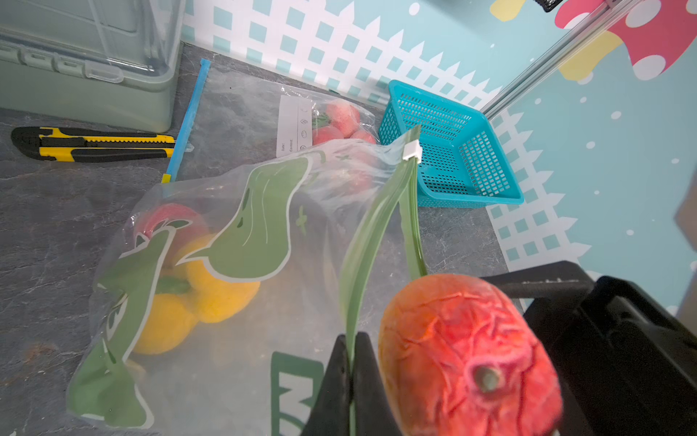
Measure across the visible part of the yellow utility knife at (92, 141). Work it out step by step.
Actual size ≈ 4.0 cm
Opposite edges: (91, 162), (93, 130)
Apparent size = √((93 − 91)² + (162 − 130)²) = 32 px
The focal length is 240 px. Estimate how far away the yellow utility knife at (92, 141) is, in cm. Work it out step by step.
Depth = focal length × actual size ÷ apparent size = 240 × 4.0 ÷ 32 = 30.0 cm
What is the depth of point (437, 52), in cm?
57.5
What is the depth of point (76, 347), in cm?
23.5
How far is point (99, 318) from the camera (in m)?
0.246
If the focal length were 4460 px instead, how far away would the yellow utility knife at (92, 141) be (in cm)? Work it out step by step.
Depth = focal length × actual size ÷ apparent size = 4460 × 4.0 ÷ 32 = 557.5 cm
